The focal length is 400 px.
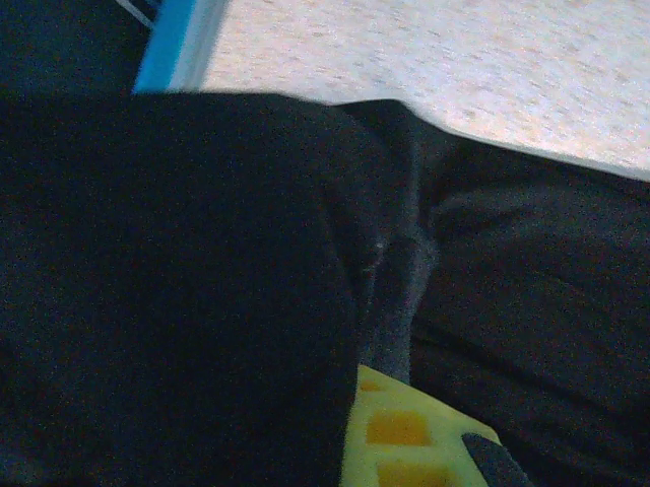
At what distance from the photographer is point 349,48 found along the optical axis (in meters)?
0.305

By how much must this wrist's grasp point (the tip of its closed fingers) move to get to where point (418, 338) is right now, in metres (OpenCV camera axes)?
(0.062, 0.030, 0.175)

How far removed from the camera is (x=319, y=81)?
0.309 metres

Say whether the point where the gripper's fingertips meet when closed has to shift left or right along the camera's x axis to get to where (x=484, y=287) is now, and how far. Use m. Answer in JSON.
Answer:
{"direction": "right", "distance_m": 0.105}

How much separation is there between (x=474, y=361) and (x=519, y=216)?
0.100 meters

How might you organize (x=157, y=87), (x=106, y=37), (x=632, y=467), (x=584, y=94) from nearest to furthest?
(x=632, y=467) < (x=584, y=94) < (x=106, y=37) < (x=157, y=87)

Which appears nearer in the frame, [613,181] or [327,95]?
[613,181]

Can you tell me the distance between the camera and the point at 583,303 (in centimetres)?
24.7

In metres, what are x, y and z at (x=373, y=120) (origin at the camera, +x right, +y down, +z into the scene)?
(0.035, -0.089, 0.285)

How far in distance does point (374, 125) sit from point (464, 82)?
71 mm

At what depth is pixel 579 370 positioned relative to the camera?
0.242m

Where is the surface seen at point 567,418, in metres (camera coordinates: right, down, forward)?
(0.149, 0.108, 0.241)

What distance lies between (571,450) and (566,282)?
10.2 centimetres

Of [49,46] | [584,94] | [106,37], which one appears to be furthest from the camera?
[106,37]

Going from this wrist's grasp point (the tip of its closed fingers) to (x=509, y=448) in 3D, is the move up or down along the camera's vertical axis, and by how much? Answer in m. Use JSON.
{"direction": "down", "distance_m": 0.094}

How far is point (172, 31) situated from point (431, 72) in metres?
0.238

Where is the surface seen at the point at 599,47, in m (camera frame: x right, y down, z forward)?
(0.182, -0.130, 0.259)

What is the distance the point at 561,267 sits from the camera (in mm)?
251

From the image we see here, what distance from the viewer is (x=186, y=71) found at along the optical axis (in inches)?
13.70

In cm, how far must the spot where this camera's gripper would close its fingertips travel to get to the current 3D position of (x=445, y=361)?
19.2

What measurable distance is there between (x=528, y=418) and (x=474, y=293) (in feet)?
0.272

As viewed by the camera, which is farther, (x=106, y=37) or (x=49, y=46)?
(x=106, y=37)

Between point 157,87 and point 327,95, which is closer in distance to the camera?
point 327,95

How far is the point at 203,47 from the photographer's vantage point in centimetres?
34.7

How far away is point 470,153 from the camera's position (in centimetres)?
27.3

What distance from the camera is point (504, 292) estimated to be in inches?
10.19

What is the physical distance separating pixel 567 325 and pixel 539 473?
0.092 m
